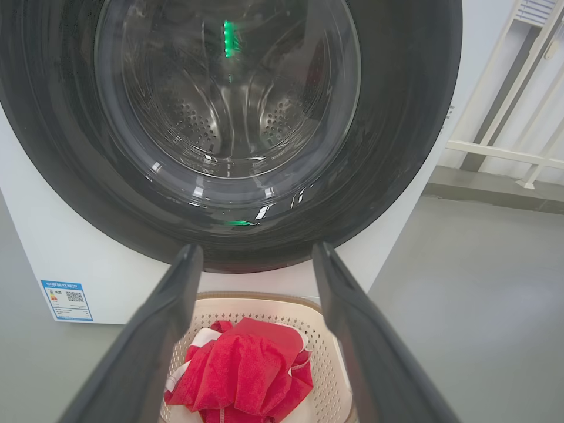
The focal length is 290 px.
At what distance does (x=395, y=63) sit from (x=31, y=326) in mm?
757

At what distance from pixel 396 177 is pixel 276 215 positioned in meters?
0.16

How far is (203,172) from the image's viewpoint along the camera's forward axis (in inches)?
15.89

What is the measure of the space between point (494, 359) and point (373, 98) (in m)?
0.71

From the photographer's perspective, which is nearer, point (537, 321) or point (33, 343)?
point (33, 343)

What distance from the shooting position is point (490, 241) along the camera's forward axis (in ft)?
3.80

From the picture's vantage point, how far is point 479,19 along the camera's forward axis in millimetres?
320

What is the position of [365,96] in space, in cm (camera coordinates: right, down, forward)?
(9.5, -13.1, 33.0)

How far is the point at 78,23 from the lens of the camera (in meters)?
0.26

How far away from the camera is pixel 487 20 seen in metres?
0.32

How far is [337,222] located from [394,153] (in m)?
0.12

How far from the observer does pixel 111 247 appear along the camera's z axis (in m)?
0.43

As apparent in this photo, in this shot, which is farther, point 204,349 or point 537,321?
point 537,321

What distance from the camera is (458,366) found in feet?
2.15

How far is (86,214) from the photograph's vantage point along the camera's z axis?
35.4 centimetres

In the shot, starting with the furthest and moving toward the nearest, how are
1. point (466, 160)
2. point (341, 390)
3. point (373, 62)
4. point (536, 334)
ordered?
point (466, 160), point (536, 334), point (341, 390), point (373, 62)

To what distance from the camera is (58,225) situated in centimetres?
39.4

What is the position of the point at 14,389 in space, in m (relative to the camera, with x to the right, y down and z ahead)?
(-0.446, 0.301, 0.427)

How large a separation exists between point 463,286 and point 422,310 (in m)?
0.21

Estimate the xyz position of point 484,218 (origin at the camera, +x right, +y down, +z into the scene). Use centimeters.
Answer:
(89.2, 2.9, 132.3)

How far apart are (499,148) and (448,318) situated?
121.8cm

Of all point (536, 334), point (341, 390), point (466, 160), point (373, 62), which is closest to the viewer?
point (373, 62)
